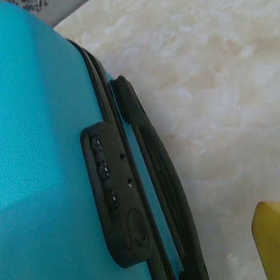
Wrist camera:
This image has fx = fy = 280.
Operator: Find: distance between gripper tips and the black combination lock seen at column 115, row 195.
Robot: Roughly 5.5 cm
